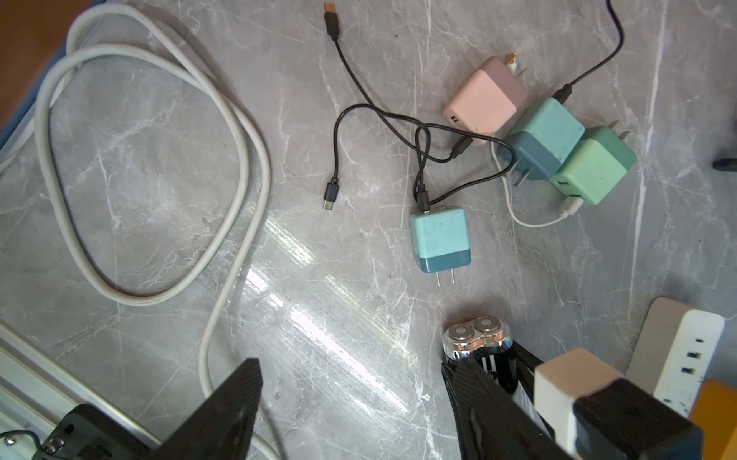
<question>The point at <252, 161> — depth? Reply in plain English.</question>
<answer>8.5 inches, roughly.</answer>
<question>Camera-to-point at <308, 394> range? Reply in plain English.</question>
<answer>Its depth is about 9.6 inches.</answer>
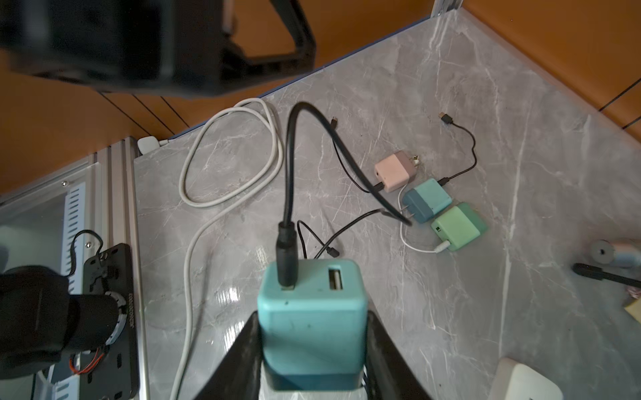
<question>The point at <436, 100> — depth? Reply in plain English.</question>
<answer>15.0 inches, roughly.</answer>
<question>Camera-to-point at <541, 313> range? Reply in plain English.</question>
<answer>Its depth is about 9.9 inches.</answer>
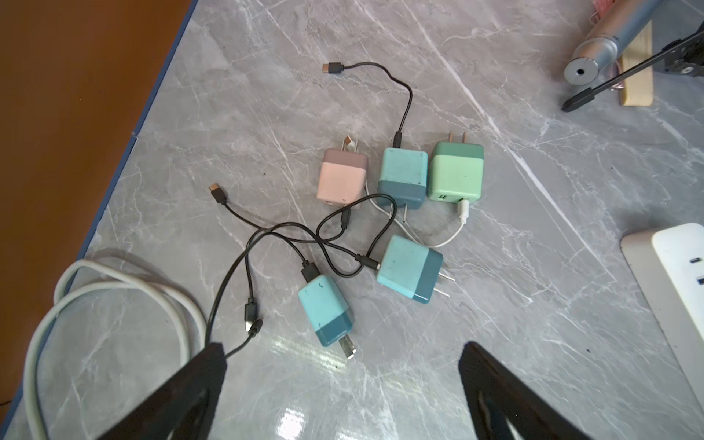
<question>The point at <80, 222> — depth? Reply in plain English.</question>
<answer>10.9 inches, roughly.</answer>
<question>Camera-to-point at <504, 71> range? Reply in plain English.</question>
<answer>Its depth is about 10.1 inches.</answer>
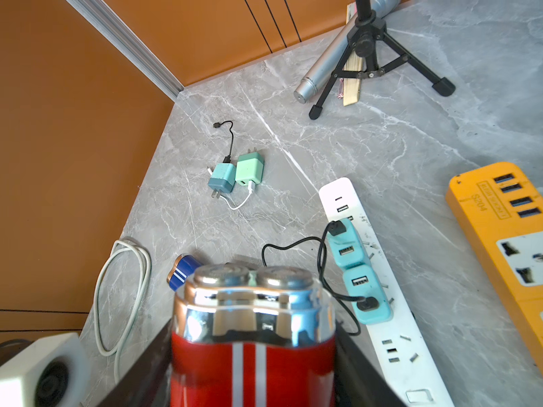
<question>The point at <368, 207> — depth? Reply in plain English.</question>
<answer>11.4 inches, roughly.</answer>
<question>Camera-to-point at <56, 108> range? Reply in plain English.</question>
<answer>Its depth is about 17.7 inches.</answer>
